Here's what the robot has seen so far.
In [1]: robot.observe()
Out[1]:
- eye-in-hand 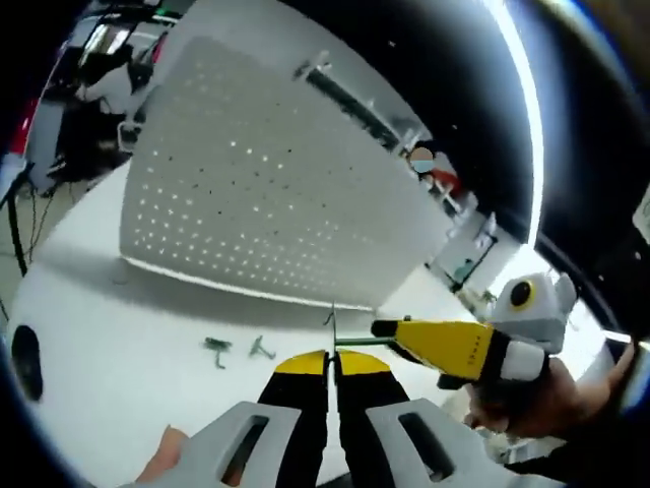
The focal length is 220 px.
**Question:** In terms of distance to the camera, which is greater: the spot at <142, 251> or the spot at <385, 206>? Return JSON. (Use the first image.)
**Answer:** {"result": "spot at <385, 206>"}

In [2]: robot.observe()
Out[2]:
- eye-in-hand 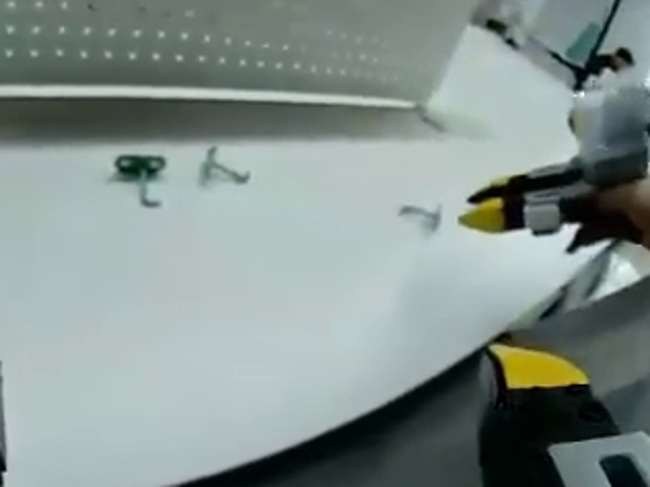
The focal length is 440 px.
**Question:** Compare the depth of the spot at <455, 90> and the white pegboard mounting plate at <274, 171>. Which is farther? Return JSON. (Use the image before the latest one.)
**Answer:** {"result": "spot at <455, 90>"}

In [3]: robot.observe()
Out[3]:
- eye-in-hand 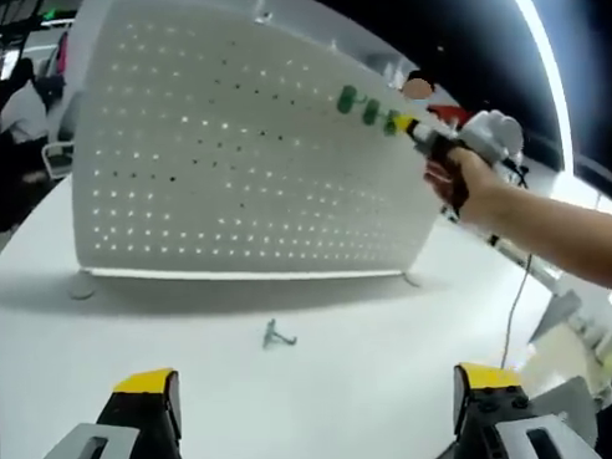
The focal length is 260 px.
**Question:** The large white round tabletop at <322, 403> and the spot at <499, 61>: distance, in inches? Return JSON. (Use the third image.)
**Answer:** {"result_in": 152.6}

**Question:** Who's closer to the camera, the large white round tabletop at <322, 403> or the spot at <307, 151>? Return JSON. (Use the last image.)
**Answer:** {"result": "large white round tabletop at <322, 403>"}

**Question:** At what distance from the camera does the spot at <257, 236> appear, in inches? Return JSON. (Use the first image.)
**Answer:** {"result_in": 13.7}

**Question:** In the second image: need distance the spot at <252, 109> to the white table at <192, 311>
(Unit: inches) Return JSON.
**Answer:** {"result_in": 11.4}

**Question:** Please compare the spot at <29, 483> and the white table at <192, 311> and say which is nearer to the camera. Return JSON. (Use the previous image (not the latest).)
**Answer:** {"result": "spot at <29, 483>"}

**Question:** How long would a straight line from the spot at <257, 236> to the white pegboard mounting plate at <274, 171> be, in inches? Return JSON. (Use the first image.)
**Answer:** {"result_in": 4.4}

